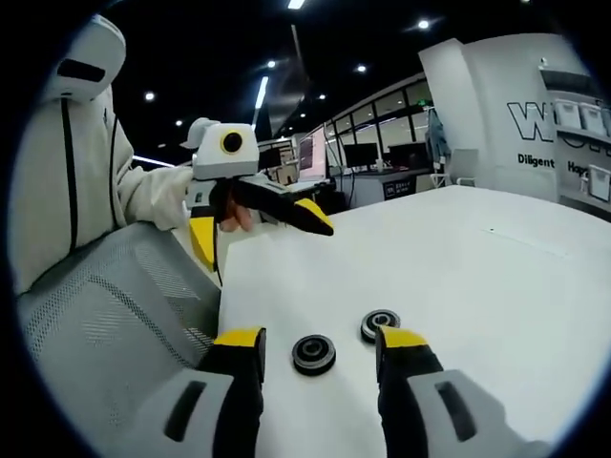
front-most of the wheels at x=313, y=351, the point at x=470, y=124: The wheels at x=313, y=351
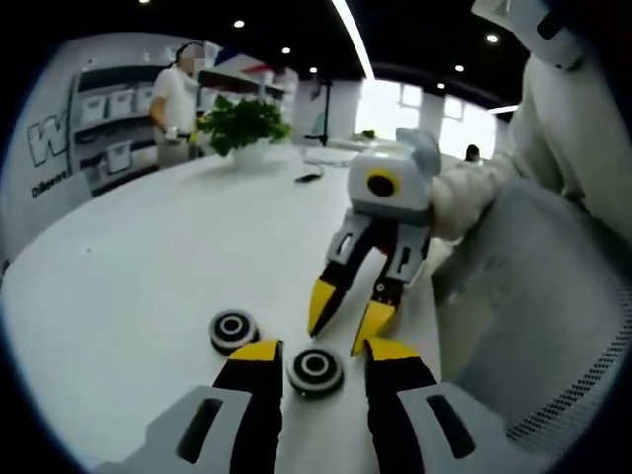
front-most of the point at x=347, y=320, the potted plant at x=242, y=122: The point at x=347, y=320
